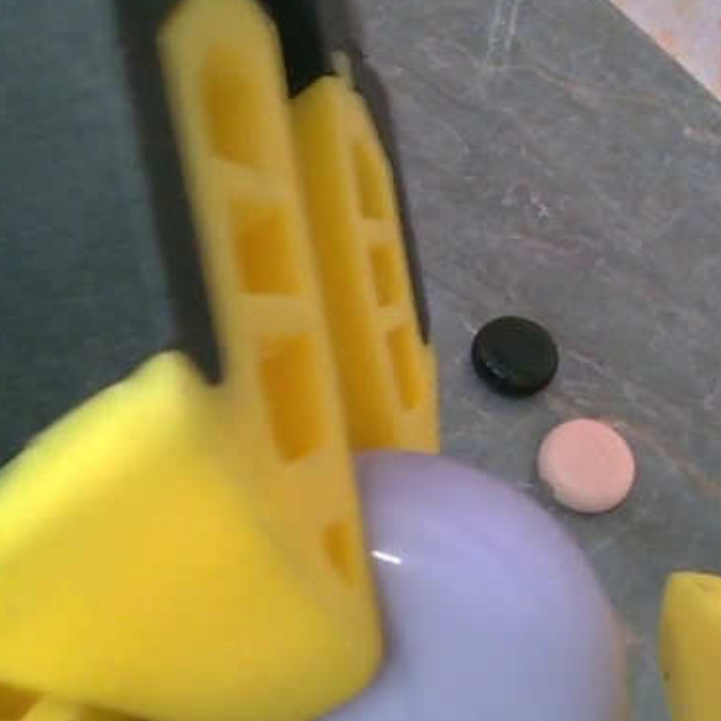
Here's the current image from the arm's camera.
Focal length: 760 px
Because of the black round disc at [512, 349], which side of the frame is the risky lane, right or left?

right

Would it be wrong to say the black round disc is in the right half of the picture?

no

